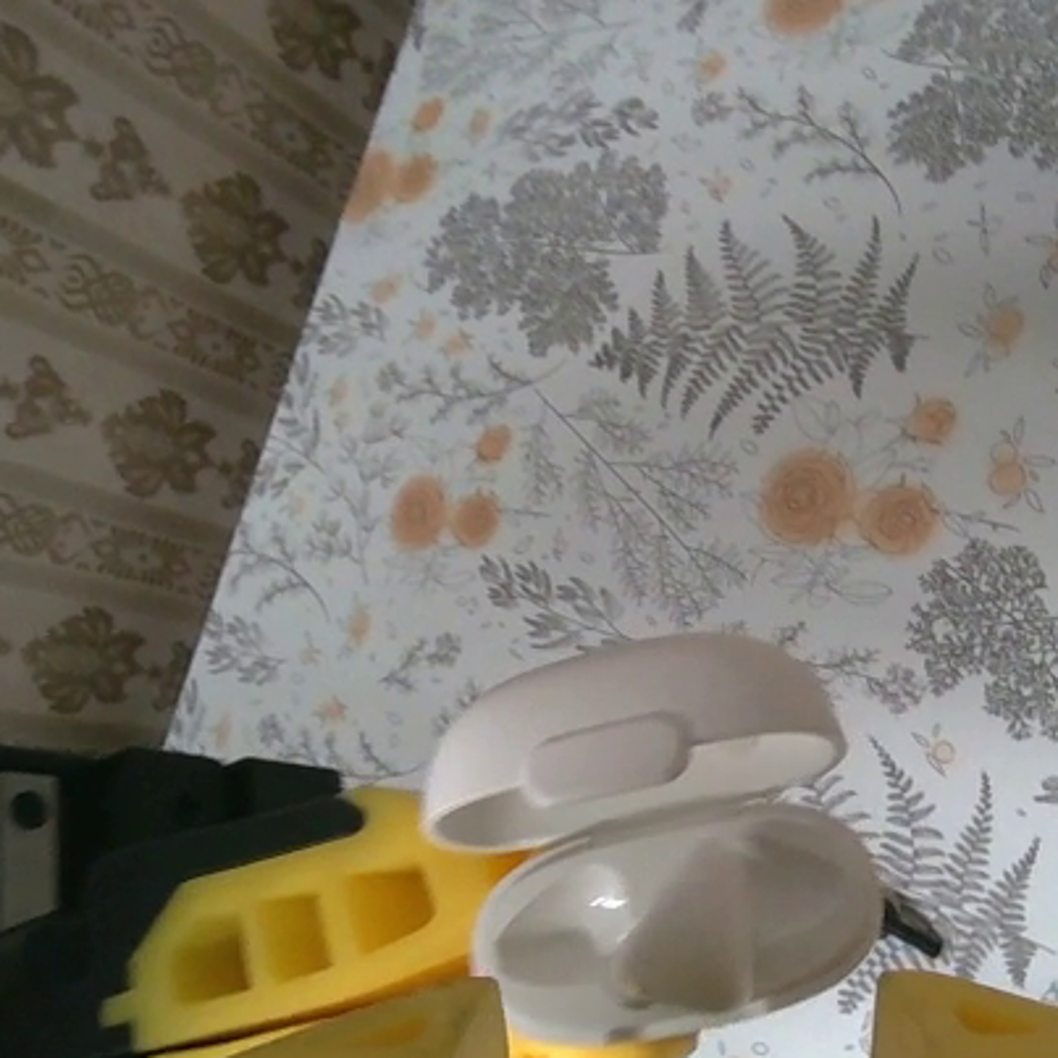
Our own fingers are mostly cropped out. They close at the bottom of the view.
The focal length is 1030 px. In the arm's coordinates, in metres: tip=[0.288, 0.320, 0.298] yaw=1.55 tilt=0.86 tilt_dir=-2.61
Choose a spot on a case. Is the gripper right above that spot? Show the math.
Case: pixel (670, 920)
Going straight down, the gripper lands at: (753, 1007)
Offset right in the picture ≈ -0.006 m
Offset up in the picture ≈ 0.008 m
Picture right, in the arm's axes = (cos(yaw), sin(yaw)) = (cos(1.55), sin(1.55)) = (0.021, 1.000)
Picture up, in the arm's axes = (-sin(yaw), cos(yaw)) = (-1.000, 0.021)
Move = offset right × picture right + offset up × picture up = -0.006 × (0.021, 1.000) + 0.008 × (-1.000, 0.021) = (-0.008, -0.006) m
Goal = tip + move = (0.288, 0.320) + (-0.008, -0.006) = (0.280, 0.314) m
Distance to move = √((-0.008)² + (-0.006)²) = 0.010 m
Lined up (within 0.02 m)? 0.010 < 0.02, so yes
